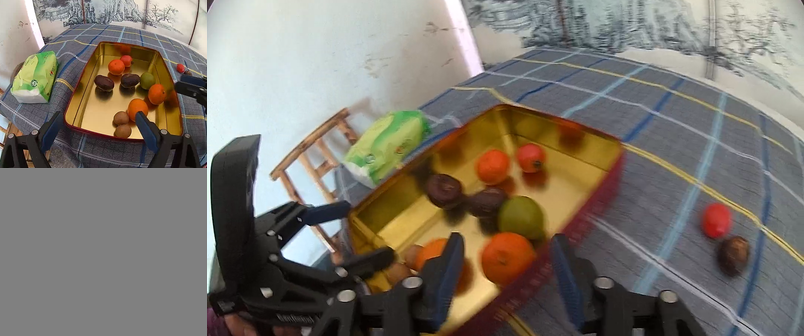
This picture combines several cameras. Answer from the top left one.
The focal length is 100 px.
**From this vantage point, how far off is the green fruit at (147, 80) (metres)? Digits only.**
0.184

**Let me know the depth of the red fruit at (126, 60). (in metres) Digits only.**
0.235

**What depth does the camera see the surface at (86, 10) at (metres)? Digits only.**
0.586

**Can you tell how much farther the camera is from the surface at (87, 24) than from the surface at (174, 59) (metres)? Digits only.**
0.273

